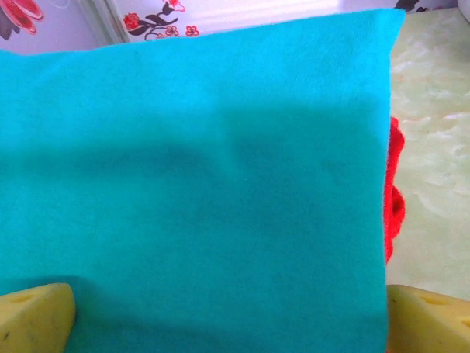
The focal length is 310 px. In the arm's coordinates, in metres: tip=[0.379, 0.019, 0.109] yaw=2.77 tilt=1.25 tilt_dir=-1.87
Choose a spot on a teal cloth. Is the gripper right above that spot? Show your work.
Teal cloth: pixel (193, 181)
Where the gripper would land: (225, 281)
Gap right in the picture: about -0.005 m
Gap up in the picture: about 0.021 m
Picture right, in the arm's axes = (cos(yaw), sin(yaw)) = (cos(2.77), sin(2.77)) = (-0.932, 0.363)
Picture up, in the arm's axes = (-sin(yaw), cos(yaw)) = (-0.363, -0.932)
Move = gap right * picture right + gap up * picture up = -0.005 * (-0.932, 0.363) + 0.021 * (-0.363, -0.932) = (-0.003, -0.021) m
New position = tip + move = (0.379, 0.019) + (-0.003, -0.021) = (0.376, -0.002) m
Distance to move = sqrt((-0.003)^2 + (-0.021)^2) = 0.021 m
Lined up (within 0.02 m)? 0.021 >= 0.02, so no
